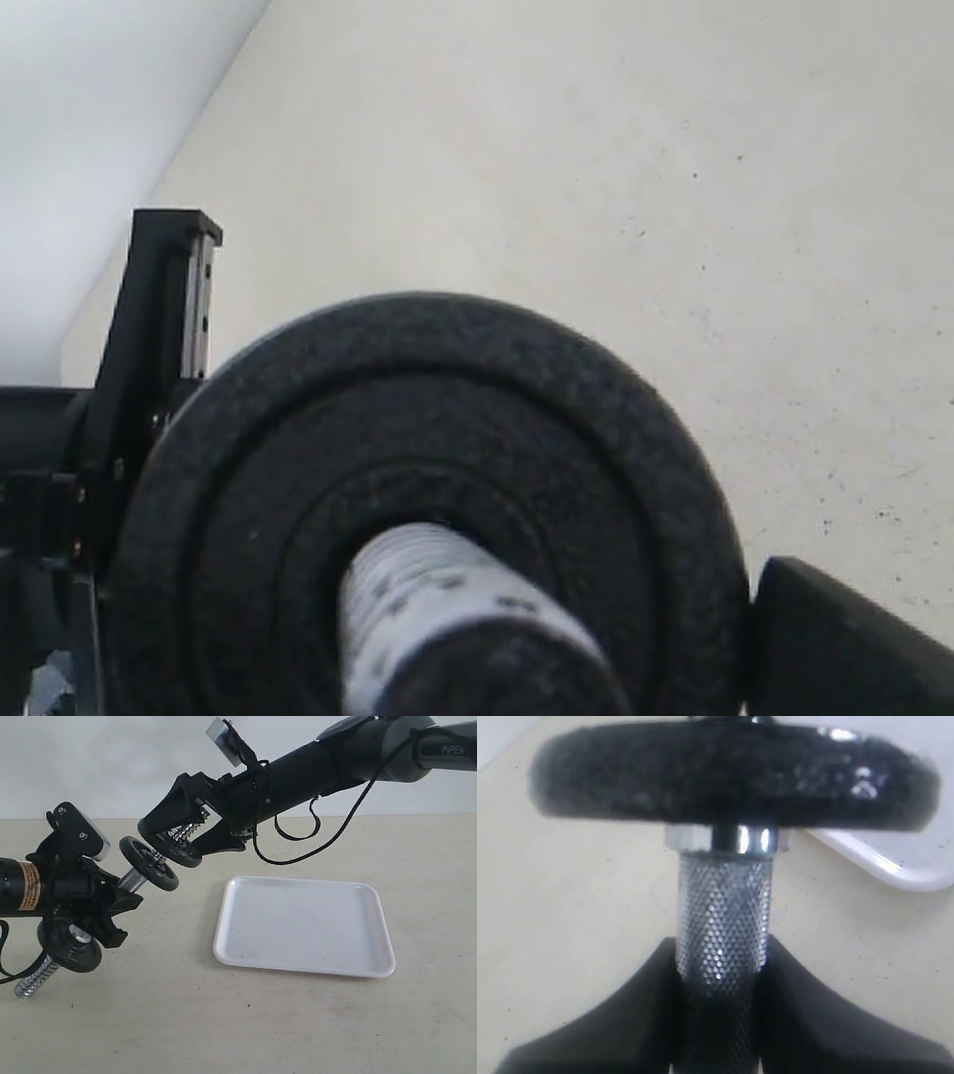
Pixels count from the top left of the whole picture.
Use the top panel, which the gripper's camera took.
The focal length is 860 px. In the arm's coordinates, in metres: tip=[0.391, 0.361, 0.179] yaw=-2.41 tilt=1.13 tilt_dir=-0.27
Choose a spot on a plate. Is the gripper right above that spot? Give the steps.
Plate: pixel (255, 524)
Going straight down, the gripper lands at: (387, 615)
Gap right in the picture ≈ -0.003 m
Gap up in the picture ≈ 0.008 m
Picture right, in the arm's axes = (cos(yaw), sin(yaw)) = (cos(-2.41), sin(-2.41)) = (-0.744, -0.668)
Picture up, in the arm's axes = (-sin(yaw), cos(yaw)) = (0.668, -0.744)
Move = gap right × picture right + gap up × picture up = -0.003 × (-0.744, -0.668) + 0.008 × (0.668, -0.744) = (0.008, -0.004) m
New position = tip + move = (0.391, 0.361) + (0.008, -0.004) = (0.399, 0.357) m
Distance to move = √(0.008² + (-0.004)²) = 0.009 m
Lined up (within 0.02 m)? 0.009 < 0.02, so yes
